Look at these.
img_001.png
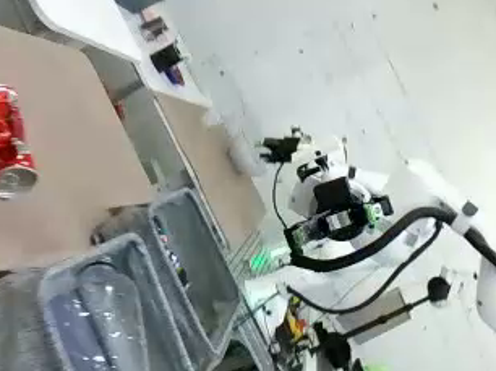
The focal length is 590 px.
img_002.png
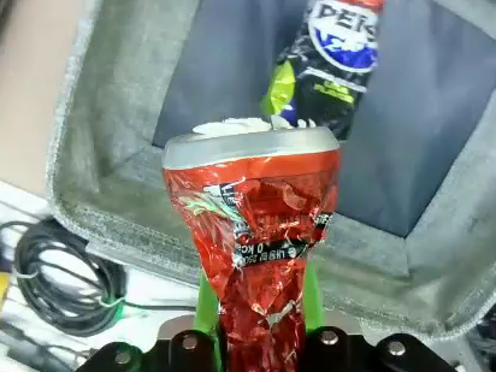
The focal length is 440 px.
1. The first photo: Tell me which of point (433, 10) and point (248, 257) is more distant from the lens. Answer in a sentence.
For point (433, 10) versus point (248, 257), the deeper object is point (433, 10).
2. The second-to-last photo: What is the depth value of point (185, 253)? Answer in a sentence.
The camera is separated from point (185, 253) by 1017 millimetres.
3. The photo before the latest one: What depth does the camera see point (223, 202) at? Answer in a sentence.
Point (223, 202) has a depth from the camera of 2124 millimetres.
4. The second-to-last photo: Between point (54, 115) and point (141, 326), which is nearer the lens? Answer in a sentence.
Of point (141, 326) and point (54, 115), the camera is closer to point (141, 326).
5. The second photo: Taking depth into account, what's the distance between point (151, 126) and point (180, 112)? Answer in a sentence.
Going straight from point (151, 126) to point (180, 112) covers 22 millimetres.
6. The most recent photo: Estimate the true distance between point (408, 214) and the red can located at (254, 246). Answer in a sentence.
The distance separating point (408, 214) and the red can located at (254, 246) is roughly 233 millimetres.
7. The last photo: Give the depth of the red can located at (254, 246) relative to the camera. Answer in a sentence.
The camera sees the red can located at (254, 246) at a depth of 108 millimetres.
